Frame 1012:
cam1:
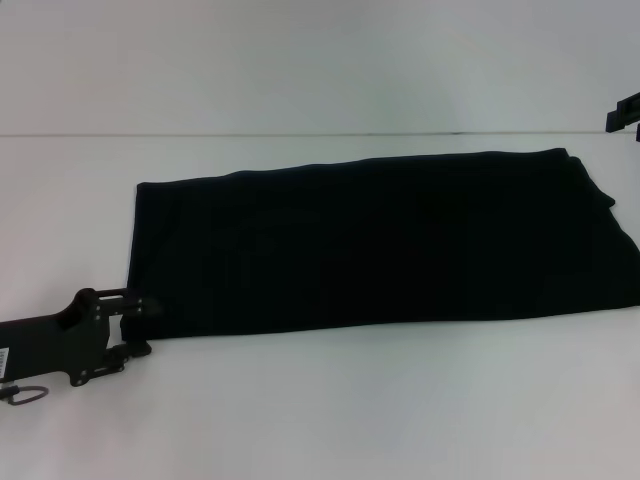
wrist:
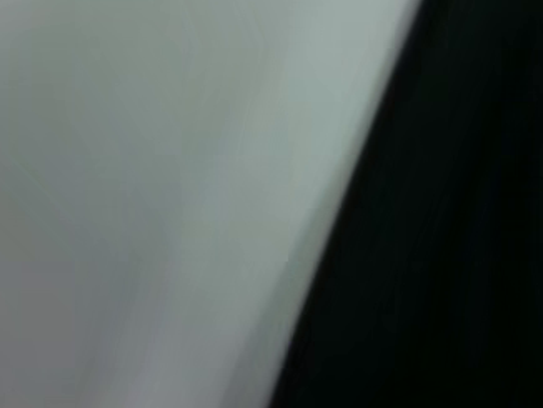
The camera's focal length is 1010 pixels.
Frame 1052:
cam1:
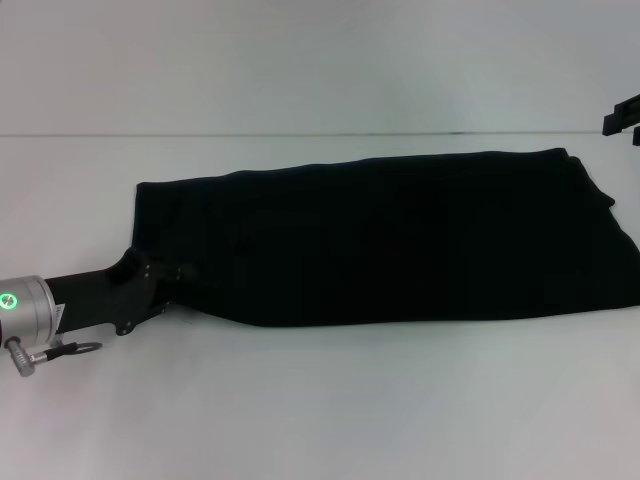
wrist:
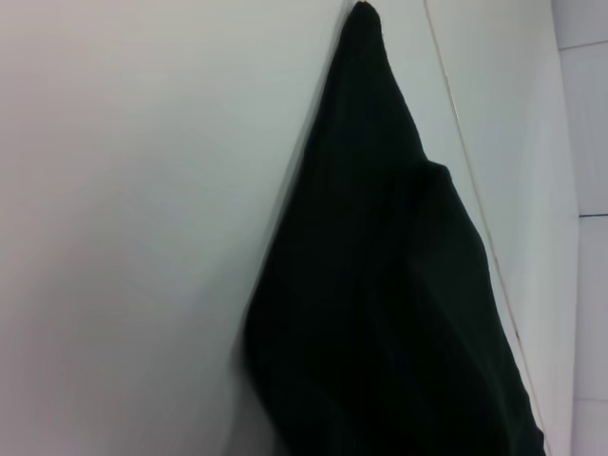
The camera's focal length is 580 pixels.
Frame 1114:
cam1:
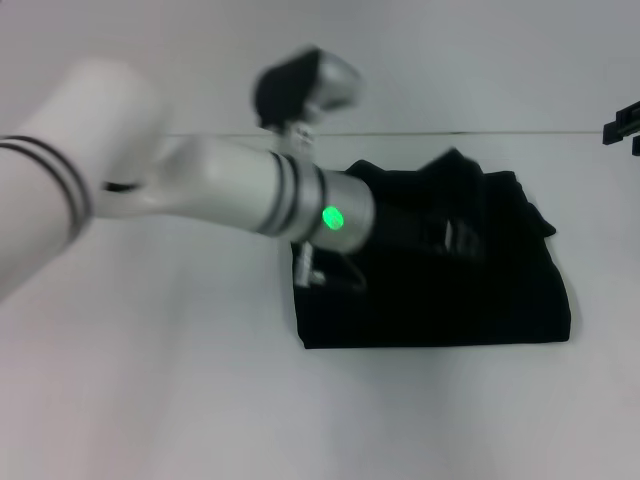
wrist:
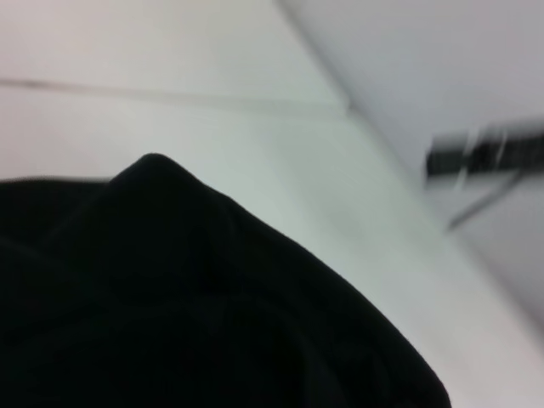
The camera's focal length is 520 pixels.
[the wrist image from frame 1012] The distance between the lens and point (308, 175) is 0.198 metres.
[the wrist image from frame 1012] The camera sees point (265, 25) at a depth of 0.173 metres.
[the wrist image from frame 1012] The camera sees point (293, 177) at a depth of 0.192 metres.
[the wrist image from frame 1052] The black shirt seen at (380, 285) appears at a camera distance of 0.220 metres.
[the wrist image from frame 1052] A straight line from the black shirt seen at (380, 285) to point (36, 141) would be 0.142 metres long.
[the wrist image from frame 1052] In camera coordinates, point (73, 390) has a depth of 0.114 metres.
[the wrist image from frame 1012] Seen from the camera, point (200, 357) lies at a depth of 0.174 metres.
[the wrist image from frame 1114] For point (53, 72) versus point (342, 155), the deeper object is point (342, 155).
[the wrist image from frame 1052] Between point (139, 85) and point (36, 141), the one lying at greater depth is point (139, 85).
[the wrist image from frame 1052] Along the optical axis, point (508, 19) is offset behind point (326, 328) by 0.351 metres.
